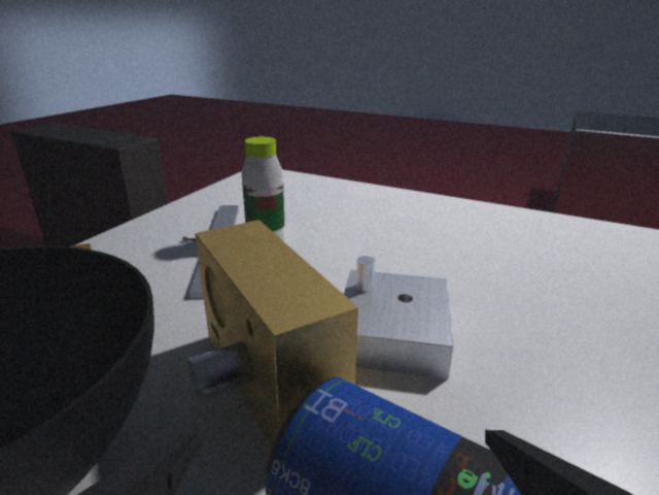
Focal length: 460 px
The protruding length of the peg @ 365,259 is 2.4 cm.
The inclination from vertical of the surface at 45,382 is 42°.
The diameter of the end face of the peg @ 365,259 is 1.4 cm.
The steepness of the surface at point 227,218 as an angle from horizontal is 0°.
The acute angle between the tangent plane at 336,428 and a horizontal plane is 16°.
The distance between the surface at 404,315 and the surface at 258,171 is 21.3 cm.
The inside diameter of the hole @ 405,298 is 1.2 cm.
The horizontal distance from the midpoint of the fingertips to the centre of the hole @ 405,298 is 19.4 cm.
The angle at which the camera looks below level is 26°.
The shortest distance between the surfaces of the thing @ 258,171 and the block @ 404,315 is 12.6 cm.
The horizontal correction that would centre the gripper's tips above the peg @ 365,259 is 20.3 cm.
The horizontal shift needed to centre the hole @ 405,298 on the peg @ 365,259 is 3.3 cm.
